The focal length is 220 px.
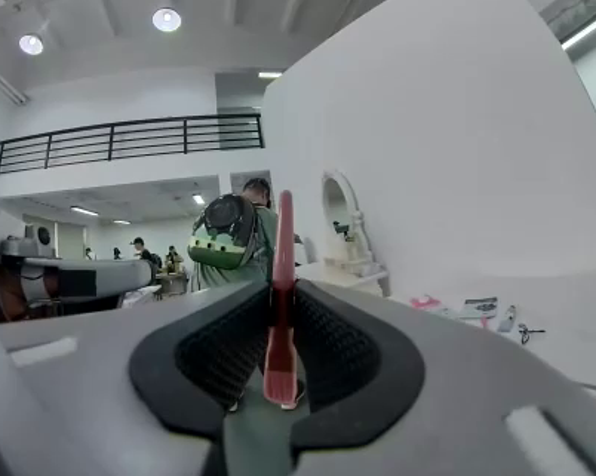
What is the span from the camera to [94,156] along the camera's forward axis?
3.148 metres

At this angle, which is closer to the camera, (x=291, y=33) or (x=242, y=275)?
(x=242, y=275)

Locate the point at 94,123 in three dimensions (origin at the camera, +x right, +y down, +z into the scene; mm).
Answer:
(-4138, -2024, 3103)

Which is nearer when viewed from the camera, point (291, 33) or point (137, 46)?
point (137, 46)

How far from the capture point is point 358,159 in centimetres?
151.6

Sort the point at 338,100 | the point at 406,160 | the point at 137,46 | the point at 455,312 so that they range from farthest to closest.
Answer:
the point at 137,46 > the point at 338,100 > the point at 406,160 > the point at 455,312

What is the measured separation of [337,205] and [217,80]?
14.849ft

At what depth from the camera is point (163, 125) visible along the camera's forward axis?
3538 mm

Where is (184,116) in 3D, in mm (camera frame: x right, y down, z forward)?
(-2290, -2322, 3686)

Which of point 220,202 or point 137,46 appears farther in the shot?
point 137,46

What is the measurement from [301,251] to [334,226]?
0.626 metres

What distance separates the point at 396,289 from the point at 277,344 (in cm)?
150.6

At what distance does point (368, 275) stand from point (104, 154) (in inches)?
188.57

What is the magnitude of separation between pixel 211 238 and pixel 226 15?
5.507 meters

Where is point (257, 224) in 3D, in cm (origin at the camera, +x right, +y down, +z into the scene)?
(-23.0, -7.1, 126.0)

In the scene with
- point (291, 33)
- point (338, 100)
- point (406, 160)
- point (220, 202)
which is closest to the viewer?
point (406, 160)

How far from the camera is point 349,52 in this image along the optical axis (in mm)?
1240

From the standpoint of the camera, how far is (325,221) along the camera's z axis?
213.1 cm

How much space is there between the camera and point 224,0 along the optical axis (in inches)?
114.82

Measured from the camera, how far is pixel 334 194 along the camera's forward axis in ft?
6.576

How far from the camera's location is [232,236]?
115.2cm

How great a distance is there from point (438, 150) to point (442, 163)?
0.068m

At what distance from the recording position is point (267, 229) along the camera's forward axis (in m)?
1.298
